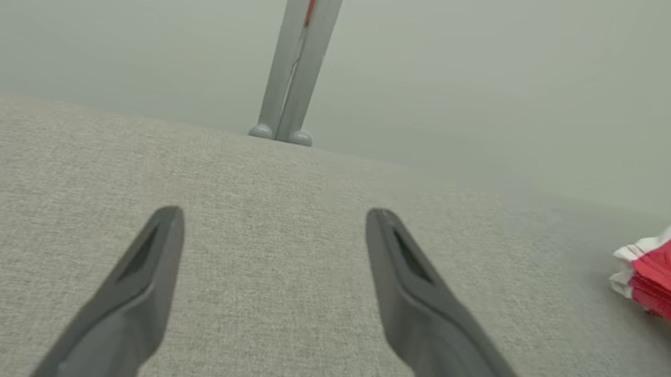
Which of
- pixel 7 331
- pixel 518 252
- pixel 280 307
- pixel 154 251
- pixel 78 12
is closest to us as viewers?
pixel 154 251

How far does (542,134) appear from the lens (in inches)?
34.28

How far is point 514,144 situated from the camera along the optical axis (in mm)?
868

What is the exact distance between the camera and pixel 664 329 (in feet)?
1.08

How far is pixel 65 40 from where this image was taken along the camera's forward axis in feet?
1.94

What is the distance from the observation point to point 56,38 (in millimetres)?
586

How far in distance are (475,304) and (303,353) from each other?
0.394 feet

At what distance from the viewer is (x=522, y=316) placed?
0.29 meters

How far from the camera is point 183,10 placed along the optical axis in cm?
61.1

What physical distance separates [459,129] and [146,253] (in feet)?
2.59

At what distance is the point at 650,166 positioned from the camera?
977 mm

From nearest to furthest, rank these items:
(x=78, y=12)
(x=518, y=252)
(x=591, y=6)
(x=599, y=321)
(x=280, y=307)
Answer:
1. (x=280, y=307)
2. (x=599, y=321)
3. (x=518, y=252)
4. (x=78, y=12)
5. (x=591, y=6)

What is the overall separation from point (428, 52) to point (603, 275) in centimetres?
46.1

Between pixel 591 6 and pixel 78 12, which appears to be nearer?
pixel 78 12

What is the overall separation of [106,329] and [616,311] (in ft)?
1.14

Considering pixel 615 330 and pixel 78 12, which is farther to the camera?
pixel 78 12

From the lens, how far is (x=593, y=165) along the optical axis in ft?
3.09

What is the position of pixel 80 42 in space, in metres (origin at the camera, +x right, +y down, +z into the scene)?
(-0.356, -0.208, 0.597)

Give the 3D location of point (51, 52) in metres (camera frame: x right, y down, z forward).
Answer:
(-0.401, -0.195, 0.593)

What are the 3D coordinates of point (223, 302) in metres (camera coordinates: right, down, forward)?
(-0.054, 0.056, 0.216)

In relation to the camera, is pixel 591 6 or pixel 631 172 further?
pixel 631 172

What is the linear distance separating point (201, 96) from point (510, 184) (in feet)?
1.94

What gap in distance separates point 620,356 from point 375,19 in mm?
537
